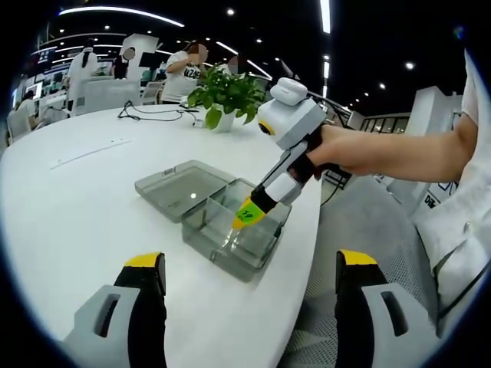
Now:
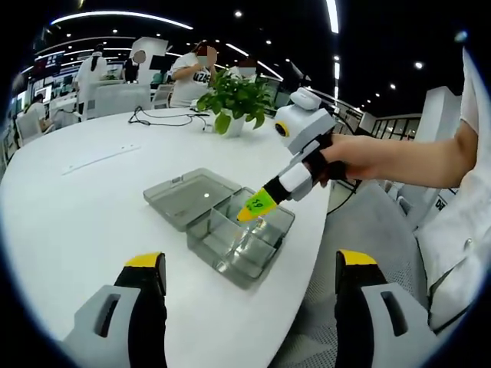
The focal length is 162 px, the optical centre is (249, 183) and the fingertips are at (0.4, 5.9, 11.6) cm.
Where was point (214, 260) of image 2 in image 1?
[212, 251]
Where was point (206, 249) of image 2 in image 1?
[204, 240]
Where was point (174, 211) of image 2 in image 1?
[167, 202]
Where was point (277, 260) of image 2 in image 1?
[276, 251]
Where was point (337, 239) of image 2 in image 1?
[333, 231]
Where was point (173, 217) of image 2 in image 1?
[167, 208]
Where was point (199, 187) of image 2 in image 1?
[192, 178]
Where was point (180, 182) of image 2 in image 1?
[173, 173]
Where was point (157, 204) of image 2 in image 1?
[150, 195]
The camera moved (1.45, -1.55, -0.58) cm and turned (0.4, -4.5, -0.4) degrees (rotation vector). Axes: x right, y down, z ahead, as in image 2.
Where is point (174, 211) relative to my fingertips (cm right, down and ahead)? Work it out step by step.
In image 1: (167, 202)
Lens distortion: small
Without the rotation = (167, 202) rotated by (-0.4, 4.5, 0.4) degrees = (182, 202)
Disparity in y = 202 - 211 = -9 px, too small to triangulate
Depth ≈ 23.9 cm
Right of the camera ≈ -12.0 cm
Down from the camera ≈ 4.5 cm
From the fingertips = (right, down, depth) - fingertips = (-12.0, 4.5, 23.9) - (0.4, 5.9, 11.6) = (-12.4, -1.4, 12.3) cm
Would the fingertips close on that exact spot? no
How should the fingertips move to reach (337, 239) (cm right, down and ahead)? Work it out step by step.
In image 1: (333, 231)
Lens distortion: too large to triangulate
Depth ≈ 29.5 cm
Right of the camera ≈ 18.8 cm
Down from the camera ≈ 12.0 cm
From the fingertips = (right, down, depth) - fingertips = (18.8, 12.0, 29.5) - (0.4, 5.9, 11.6) = (18.4, 6.1, 17.9) cm
Would the fingertips close on that exact spot? no
